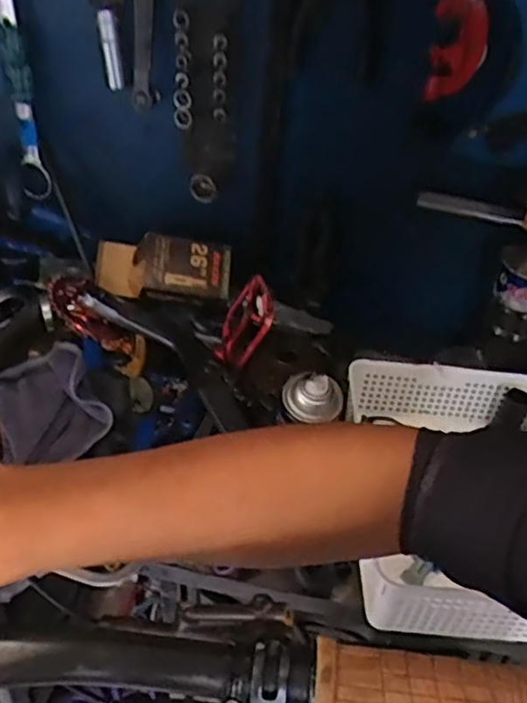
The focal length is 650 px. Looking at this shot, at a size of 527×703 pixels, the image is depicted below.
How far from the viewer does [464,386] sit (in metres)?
0.815

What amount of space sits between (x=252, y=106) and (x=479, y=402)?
0.451 meters

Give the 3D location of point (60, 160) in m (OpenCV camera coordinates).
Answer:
(-0.271, -0.253, 0.886)

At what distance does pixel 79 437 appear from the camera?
0.642 meters

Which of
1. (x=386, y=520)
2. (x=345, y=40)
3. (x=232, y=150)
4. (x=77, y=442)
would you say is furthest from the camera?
(x=232, y=150)

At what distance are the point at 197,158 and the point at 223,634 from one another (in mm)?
655

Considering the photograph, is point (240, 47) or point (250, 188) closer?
point (240, 47)

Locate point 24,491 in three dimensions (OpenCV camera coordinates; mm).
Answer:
(-107, 63, 288)

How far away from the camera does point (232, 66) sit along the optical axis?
2.405 feet

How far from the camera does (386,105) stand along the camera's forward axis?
2.437 feet

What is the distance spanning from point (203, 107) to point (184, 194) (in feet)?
0.379

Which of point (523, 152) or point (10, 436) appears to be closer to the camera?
point (10, 436)

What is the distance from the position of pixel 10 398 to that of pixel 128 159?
0.350m

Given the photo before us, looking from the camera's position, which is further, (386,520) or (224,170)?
(224,170)

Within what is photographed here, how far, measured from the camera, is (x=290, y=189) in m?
0.835

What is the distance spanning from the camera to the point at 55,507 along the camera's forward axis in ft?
0.937

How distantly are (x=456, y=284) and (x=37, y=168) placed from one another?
0.555 m

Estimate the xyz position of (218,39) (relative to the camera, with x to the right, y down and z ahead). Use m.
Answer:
(-0.048, -0.331, 0.720)

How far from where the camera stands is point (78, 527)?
0.286 metres

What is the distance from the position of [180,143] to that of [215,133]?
44mm

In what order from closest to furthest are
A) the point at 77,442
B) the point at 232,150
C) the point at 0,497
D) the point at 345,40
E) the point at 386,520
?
the point at 0,497, the point at 386,520, the point at 77,442, the point at 345,40, the point at 232,150

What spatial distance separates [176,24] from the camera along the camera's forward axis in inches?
28.21

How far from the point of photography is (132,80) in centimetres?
76.8
